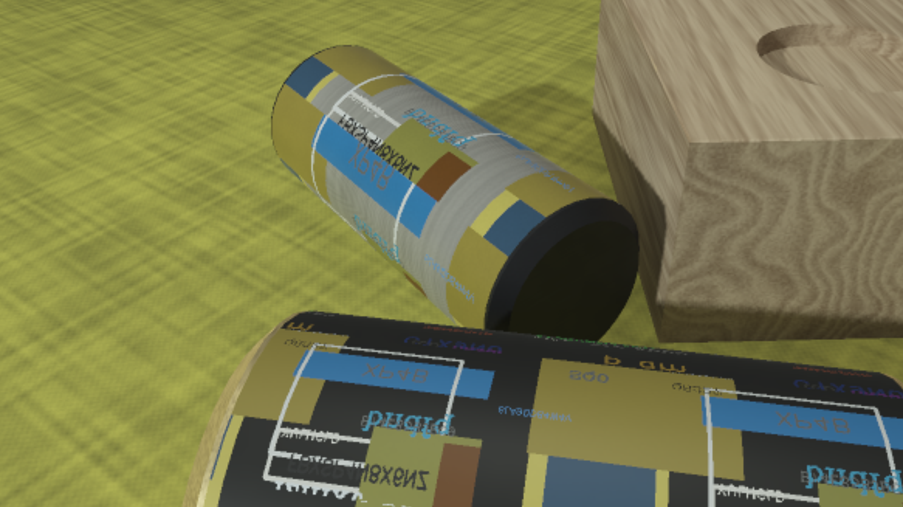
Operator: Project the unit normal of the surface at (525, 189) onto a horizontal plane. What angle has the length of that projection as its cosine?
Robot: 81 deg
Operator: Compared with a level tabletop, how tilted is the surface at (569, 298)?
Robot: 90 deg
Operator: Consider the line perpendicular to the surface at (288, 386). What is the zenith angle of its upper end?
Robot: 5 deg
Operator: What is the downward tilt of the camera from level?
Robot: 36 deg
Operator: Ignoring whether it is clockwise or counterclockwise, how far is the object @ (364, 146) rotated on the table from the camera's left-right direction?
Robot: 55 deg
